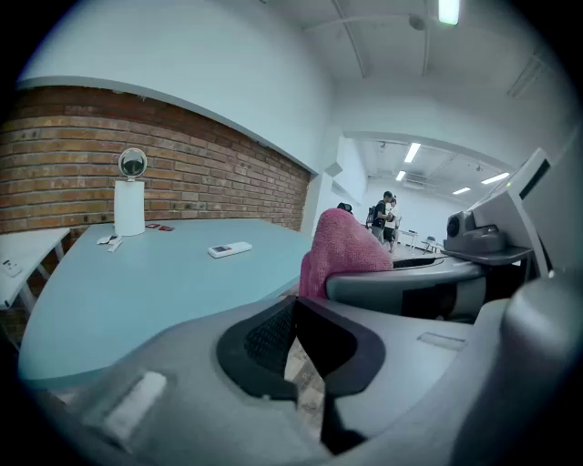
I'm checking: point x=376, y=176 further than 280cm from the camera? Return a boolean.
True
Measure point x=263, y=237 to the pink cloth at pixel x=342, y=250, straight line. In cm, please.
65.3cm.
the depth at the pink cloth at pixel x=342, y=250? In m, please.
0.104m.
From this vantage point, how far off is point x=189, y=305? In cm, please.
20.6cm.
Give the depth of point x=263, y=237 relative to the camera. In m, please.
0.724m.
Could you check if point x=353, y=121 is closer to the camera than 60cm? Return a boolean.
False
